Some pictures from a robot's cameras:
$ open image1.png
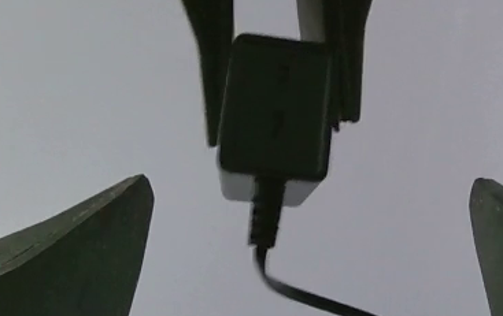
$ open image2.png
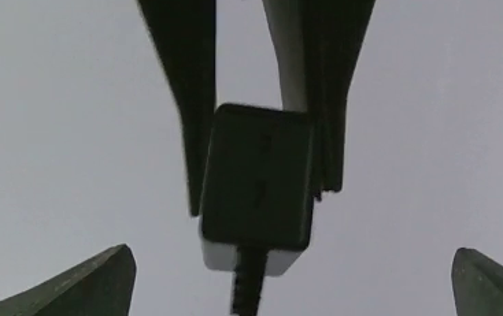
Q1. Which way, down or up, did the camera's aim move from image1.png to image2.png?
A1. up

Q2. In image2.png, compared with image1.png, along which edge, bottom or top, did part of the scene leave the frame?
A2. bottom

